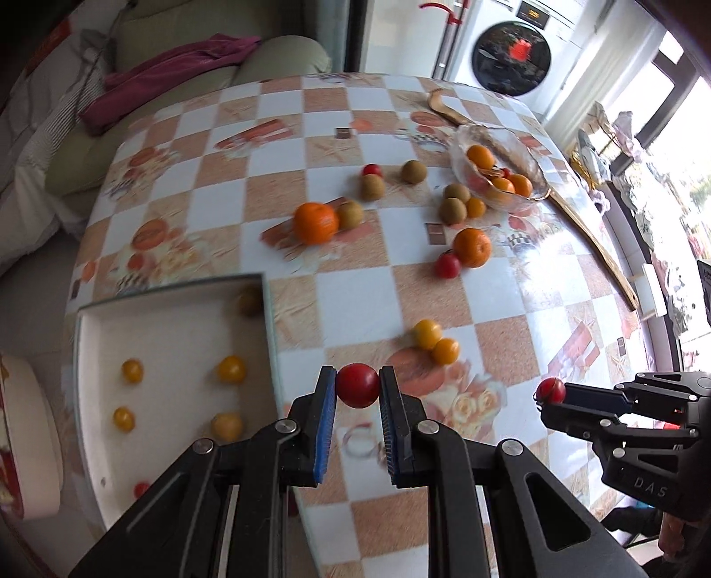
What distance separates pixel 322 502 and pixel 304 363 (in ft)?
0.375

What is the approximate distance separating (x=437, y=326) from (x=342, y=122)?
0.934ft

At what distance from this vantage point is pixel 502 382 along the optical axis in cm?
21.4

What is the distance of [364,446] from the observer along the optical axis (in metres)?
0.189

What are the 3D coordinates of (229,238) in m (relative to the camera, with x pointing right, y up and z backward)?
(-0.121, 0.061, -0.235)

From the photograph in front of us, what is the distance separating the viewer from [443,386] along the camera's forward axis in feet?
0.687

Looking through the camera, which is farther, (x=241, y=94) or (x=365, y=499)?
(x=241, y=94)

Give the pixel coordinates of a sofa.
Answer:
(177, 88)

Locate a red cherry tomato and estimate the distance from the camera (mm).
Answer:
(357, 384), 113 mm

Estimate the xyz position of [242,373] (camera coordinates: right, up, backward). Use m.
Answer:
(-0.084, -0.052, -0.184)

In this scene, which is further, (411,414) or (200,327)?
(200,327)

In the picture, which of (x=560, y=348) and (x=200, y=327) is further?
(x=560, y=348)

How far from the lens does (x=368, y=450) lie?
18.8 centimetres

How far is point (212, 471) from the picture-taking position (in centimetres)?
5.7

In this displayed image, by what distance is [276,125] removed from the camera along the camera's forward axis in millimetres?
295

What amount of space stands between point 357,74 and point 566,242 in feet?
1.348

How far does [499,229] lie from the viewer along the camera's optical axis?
0.270 m

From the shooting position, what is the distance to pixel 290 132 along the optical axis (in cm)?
29.1

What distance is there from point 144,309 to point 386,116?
37.3 centimetres
